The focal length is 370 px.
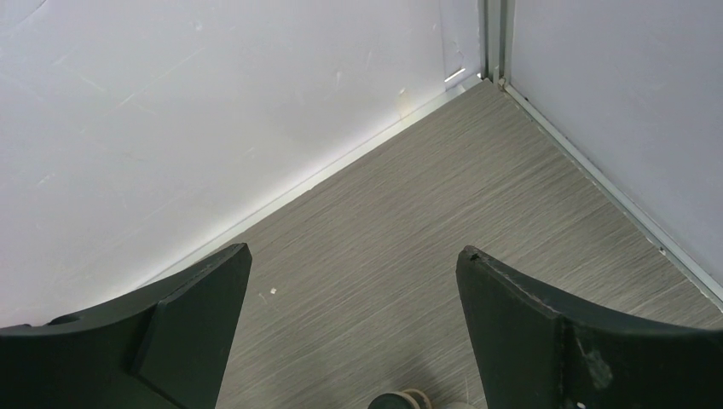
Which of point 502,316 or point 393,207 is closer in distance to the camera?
point 502,316

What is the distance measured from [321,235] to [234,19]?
26.9 cm

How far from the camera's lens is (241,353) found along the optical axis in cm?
46.2

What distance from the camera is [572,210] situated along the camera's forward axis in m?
0.40

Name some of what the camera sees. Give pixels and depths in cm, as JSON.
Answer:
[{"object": "walls", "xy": [170, 128], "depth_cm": 38.7}]

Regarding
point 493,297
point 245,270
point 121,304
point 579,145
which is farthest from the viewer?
point 579,145

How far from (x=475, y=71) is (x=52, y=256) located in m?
0.60

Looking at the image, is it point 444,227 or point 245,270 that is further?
point 444,227

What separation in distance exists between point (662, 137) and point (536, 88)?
0.17 m

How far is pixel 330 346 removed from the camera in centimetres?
43.0

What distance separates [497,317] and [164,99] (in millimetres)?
368

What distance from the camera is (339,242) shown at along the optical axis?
0.48 m

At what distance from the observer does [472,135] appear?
47.5cm

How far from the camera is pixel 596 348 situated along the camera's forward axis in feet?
0.21

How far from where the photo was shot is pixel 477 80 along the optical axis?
51.0 centimetres

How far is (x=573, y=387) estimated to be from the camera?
0.07 metres

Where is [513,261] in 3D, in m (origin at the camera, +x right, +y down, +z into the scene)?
(0.171, 0.057, 0.401)

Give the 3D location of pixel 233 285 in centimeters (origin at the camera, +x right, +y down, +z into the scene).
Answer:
(-4.4, 2.8, 13.2)
